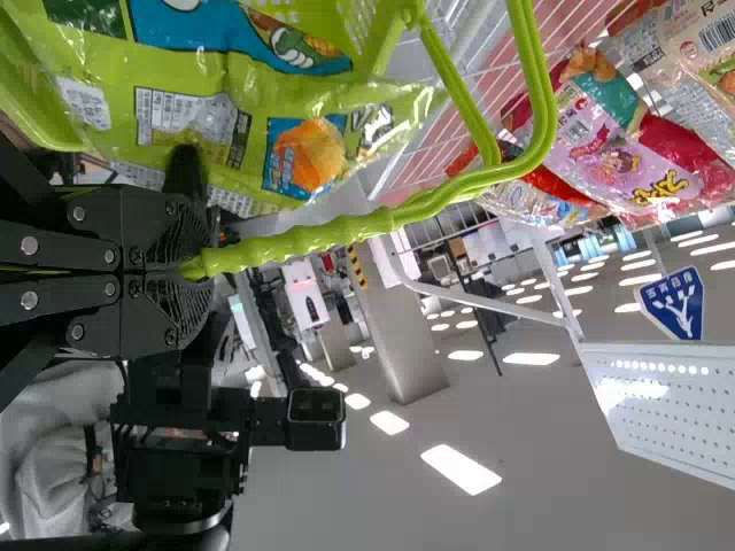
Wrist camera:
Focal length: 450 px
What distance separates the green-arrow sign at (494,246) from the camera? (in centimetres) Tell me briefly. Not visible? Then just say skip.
skip
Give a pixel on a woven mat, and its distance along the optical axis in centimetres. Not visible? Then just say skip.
skip
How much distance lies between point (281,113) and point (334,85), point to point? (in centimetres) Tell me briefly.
distance from point (281,113) to point (334,85) is roughly 2.8 cm
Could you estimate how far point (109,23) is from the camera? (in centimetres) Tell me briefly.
The z-distance from the camera to point (109,23) is 16.7 cm.
